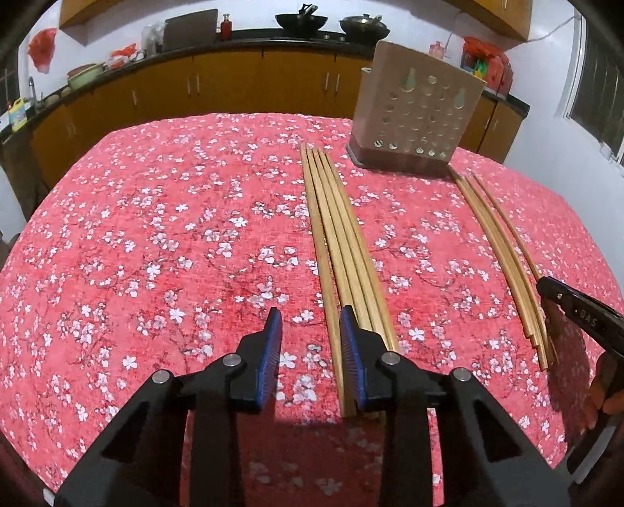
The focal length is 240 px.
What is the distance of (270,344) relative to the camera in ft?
0.29

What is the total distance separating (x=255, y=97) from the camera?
1094mm

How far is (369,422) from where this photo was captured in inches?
3.84

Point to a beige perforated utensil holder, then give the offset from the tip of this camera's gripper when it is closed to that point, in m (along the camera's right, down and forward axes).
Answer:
(417,117), offset (0.112, -0.176, 0.074)

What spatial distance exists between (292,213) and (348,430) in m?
0.15

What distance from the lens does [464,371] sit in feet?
0.21

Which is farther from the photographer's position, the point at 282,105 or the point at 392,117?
the point at 282,105

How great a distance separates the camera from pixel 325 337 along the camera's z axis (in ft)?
0.42

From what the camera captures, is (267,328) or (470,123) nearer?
(267,328)

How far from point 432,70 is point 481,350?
243 mm

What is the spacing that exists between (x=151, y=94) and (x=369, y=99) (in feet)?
4.74

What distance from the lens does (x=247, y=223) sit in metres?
0.17

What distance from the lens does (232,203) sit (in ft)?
0.62

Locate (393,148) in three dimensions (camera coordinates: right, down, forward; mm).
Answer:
(91, -116, 237)

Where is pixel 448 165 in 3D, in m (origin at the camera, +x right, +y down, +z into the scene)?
(0.198, -0.126, 0.290)

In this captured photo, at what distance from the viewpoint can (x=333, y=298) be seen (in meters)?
0.14

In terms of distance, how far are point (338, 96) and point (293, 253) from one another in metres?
1.31

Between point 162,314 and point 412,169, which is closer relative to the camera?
point 162,314
